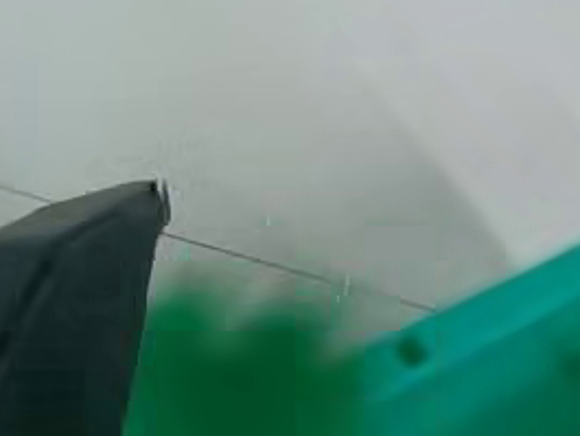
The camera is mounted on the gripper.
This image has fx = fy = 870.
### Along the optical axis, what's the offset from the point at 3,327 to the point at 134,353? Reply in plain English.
Roughly 2.8 centimeters farther from the camera.

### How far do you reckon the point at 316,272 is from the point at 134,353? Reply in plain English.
Straight line: 17.2 centimeters.

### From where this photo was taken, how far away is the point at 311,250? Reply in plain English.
It's about 27.3 centimeters away.

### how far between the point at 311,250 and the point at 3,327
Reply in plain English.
Around 20.6 centimeters.

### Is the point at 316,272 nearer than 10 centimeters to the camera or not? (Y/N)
N

